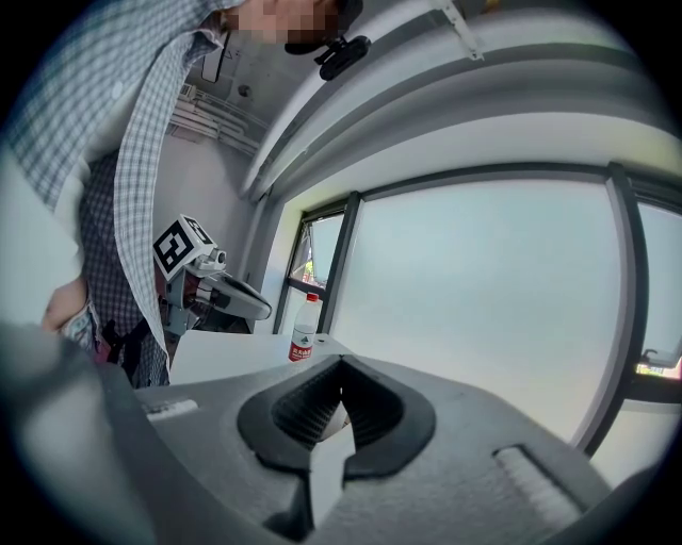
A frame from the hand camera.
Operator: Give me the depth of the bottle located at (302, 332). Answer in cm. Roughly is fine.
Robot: Approximately 40 cm.
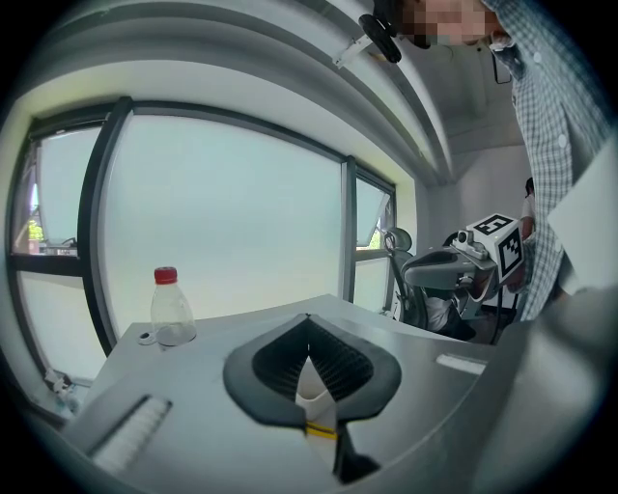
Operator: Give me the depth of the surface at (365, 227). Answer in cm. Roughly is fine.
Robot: Approximately 167 cm.
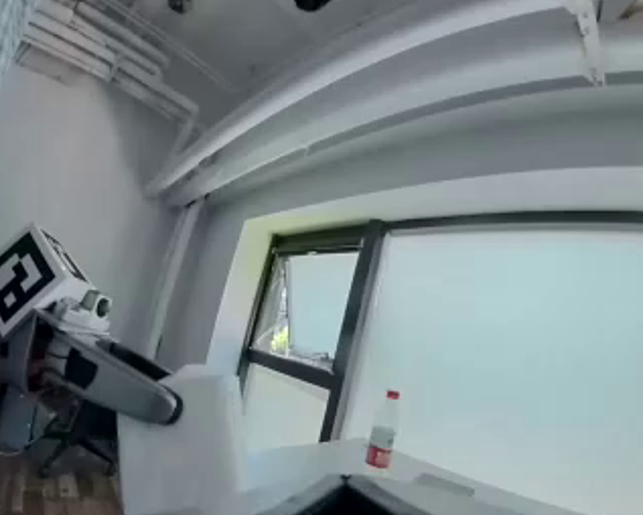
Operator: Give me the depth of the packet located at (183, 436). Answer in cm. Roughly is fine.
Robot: Approximately 18 cm.
